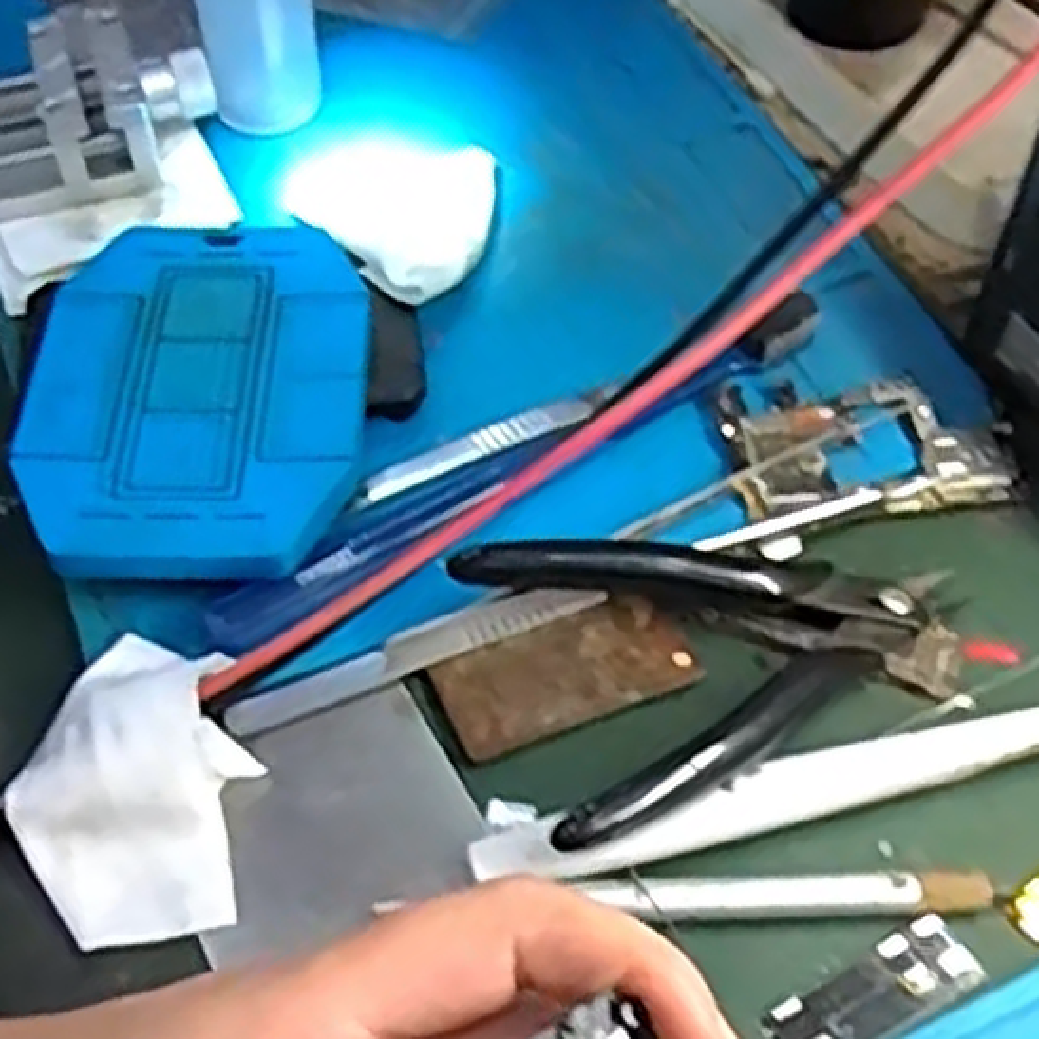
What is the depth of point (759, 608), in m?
0.308
